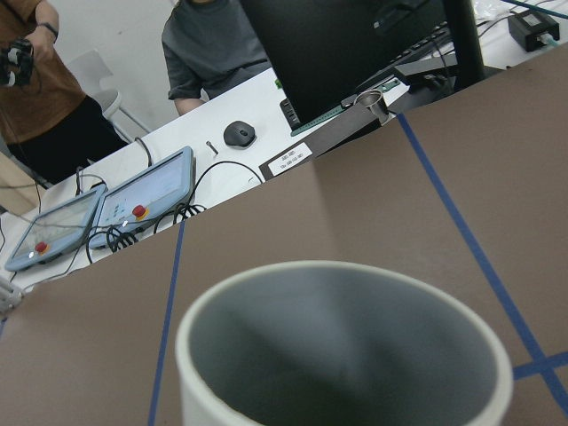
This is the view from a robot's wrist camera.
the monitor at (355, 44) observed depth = 645 mm
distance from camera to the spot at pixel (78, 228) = 1070 mm
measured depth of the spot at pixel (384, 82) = 906 mm
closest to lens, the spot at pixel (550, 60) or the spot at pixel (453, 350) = The spot at pixel (453, 350)
